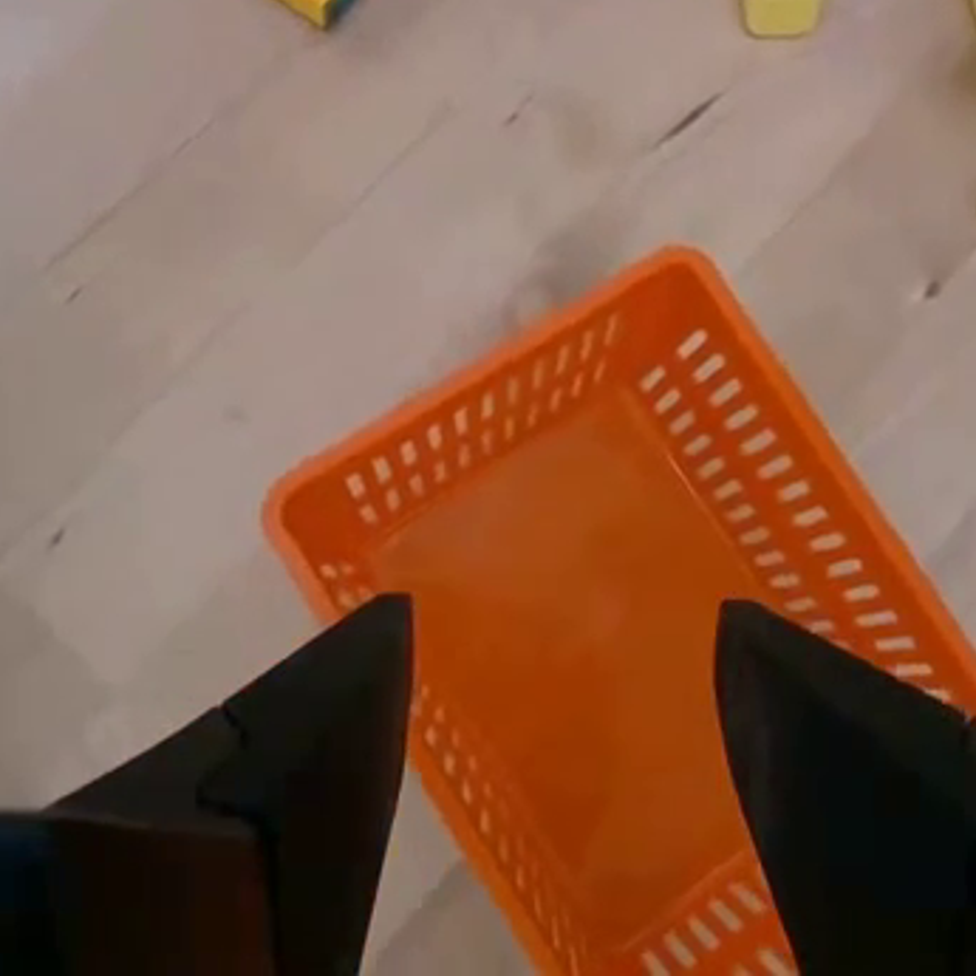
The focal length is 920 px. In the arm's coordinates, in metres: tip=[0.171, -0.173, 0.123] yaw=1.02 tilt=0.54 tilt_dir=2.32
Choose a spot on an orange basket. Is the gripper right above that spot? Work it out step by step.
Orange basket: at (609, 485)
Going straight down, the gripper lands at: (435, 635)
Error right in the image ≈ 0.048 m
Error up in the image ≈ 0.040 m
Image right, in the arm's axes = (cos(yaw), sin(yaw)) = (cos(1.02), sin(1.02)) = (0.523, 0.852)
Image up, in the arm's axes = (-sin(yaw), cos(yaw)) = (-0.852, 0.523)
Move = error right * image right + error up * image up = 0.048 * (0.523, 0.852) + 0.040 * (-0.852, 0.523) = (-0.009, 0.062) m
New position = tip + move = (0.171, -0.173) + (-0.009, 0.062) = (0.162, -0.111) m
Length of the move = sqrt((-0.009)^2 + 0.062^2) = 0.063 m
Lined up (within 0.02 m)? 0.063 >= 0.02, so no
